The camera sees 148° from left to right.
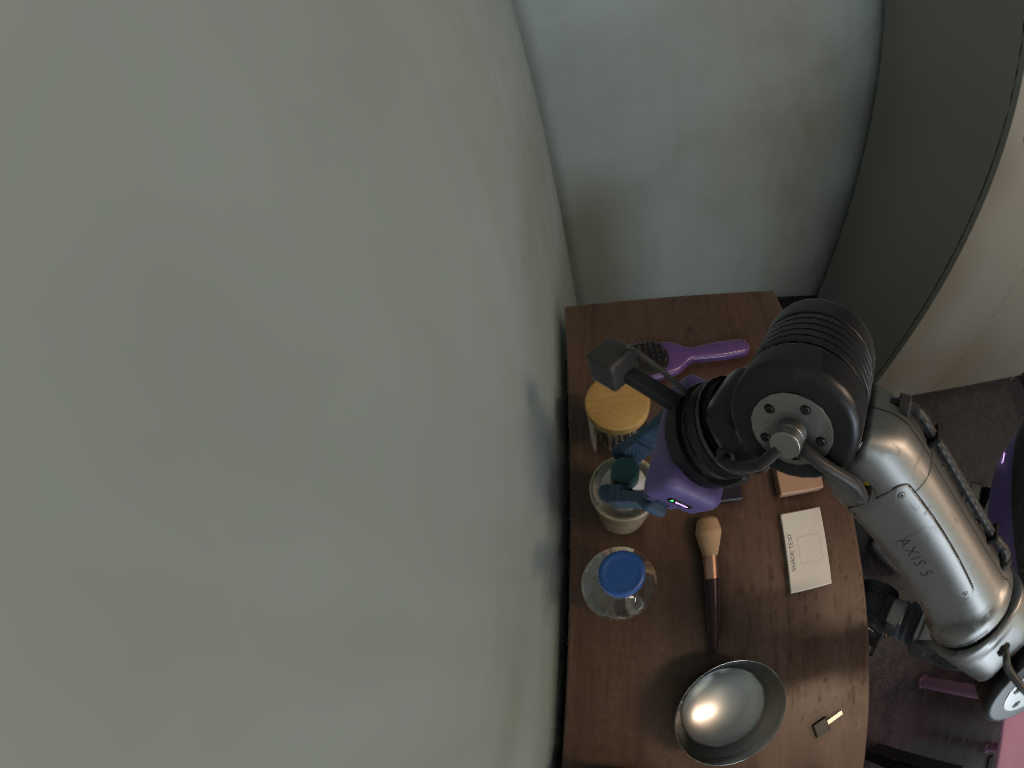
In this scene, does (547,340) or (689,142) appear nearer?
(547,340)

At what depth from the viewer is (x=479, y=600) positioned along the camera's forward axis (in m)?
0.166

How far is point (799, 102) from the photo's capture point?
2.317 ft

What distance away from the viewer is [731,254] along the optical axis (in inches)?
47.85

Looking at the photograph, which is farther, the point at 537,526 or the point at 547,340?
the point at 547,340

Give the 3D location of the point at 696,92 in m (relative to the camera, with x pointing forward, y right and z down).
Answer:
(0.772, 0.492, -0.777)

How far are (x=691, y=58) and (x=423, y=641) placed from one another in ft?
3.908

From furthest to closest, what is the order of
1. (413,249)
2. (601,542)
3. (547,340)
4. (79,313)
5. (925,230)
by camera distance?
(925,230) → (547,340) → (601,542) → (413,249) → (79,313)

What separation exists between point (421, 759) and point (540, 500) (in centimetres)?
26.4

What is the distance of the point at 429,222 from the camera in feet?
0.494

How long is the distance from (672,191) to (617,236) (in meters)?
0.245

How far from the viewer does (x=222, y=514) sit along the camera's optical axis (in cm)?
5.1

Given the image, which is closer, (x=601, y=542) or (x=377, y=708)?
(x=377, y=708)

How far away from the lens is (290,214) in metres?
0.072

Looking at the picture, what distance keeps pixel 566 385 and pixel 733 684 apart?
54.0 centimetres

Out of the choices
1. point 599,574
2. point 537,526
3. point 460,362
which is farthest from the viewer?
point 537,526

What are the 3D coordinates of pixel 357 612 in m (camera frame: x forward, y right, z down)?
(0.082, -0.038, 0.057)

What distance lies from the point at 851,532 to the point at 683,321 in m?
0.405

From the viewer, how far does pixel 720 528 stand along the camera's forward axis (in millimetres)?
385

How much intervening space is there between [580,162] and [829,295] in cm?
111.8

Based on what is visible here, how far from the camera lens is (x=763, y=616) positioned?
0.331 metres

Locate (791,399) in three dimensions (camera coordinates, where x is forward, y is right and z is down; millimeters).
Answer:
(136, 116, 6)

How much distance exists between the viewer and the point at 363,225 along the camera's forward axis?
10.3 centimetres
